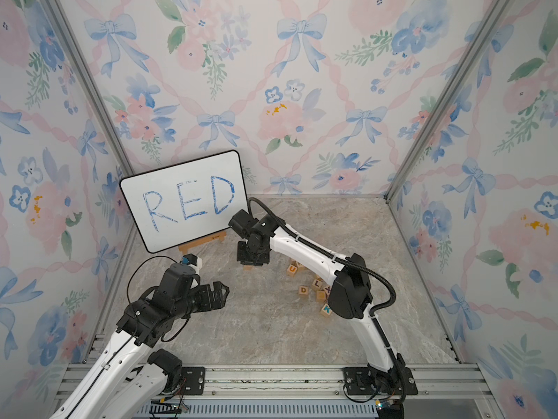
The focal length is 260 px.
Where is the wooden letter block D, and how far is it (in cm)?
(303, 289), 91.5 cm
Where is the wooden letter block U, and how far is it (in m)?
(291, 270), 0.964 m
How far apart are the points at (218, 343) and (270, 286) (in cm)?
26.4
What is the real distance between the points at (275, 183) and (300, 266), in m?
0.44
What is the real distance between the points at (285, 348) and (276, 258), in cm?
32.7
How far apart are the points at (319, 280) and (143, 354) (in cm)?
64.3
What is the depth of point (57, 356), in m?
0.73
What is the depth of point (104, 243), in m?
0.98
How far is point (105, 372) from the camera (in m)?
0.44
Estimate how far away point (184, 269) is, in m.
0.58
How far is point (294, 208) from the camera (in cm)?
119.2
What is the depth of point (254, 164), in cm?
113.9
